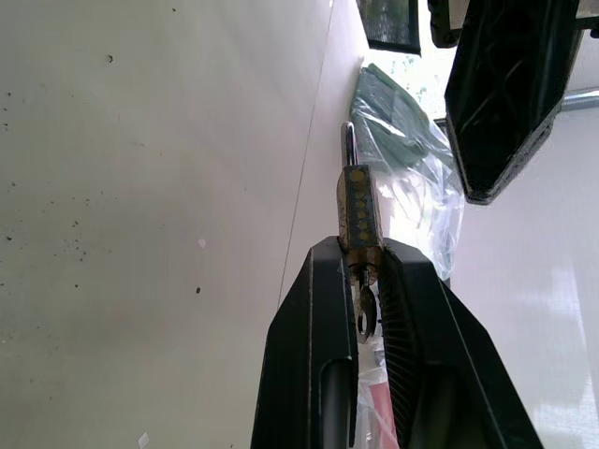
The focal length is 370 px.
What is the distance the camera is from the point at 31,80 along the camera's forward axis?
12.2cm

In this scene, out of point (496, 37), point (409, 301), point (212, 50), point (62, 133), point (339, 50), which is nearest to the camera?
point (409, 301)

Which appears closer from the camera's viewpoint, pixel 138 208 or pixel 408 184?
pixel 138 208

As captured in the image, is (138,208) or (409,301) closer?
(409,301)

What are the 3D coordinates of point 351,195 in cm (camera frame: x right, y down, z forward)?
(1.6, -0.8, 10.3)

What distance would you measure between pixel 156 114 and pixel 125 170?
0.034 meters

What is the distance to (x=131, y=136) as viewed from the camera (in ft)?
0.520

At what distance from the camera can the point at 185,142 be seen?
19.0 centimetres

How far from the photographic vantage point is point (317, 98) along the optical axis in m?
0.369

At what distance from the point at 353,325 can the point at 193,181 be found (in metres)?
0.149

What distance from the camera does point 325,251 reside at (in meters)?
0.091

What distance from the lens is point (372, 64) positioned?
52.0 centimetres

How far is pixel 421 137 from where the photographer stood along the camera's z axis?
49.3 cm

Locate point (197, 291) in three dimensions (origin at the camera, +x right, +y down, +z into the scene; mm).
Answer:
(-51, 35, 191)

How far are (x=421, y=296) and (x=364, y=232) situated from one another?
0.092 ft

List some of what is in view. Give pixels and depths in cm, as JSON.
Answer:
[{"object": "key", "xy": [365, 313], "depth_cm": 8.5}]

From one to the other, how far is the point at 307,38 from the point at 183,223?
25.9cm

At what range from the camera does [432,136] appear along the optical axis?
0.514 m
